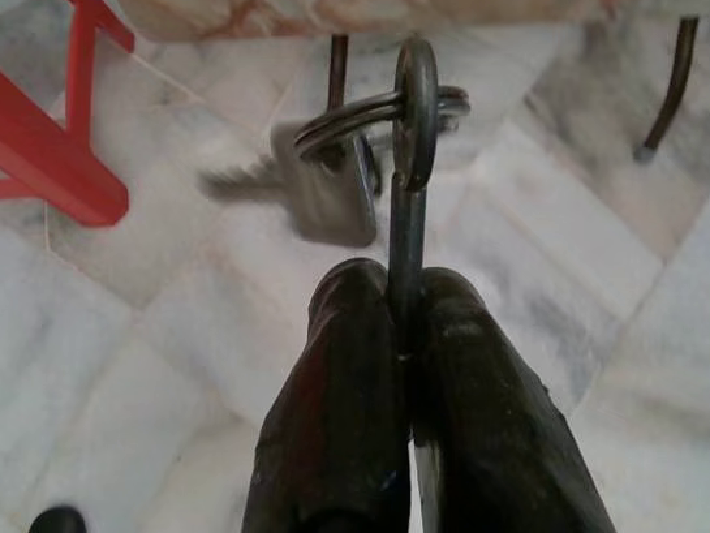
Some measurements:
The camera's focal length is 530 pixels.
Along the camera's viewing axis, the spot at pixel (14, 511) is 69 cm out.
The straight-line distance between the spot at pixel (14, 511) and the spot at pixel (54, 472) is 6 cm.
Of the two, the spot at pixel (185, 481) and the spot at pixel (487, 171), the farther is the spot at pixel (487, 171).
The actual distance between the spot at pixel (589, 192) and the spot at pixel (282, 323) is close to 51 cm.
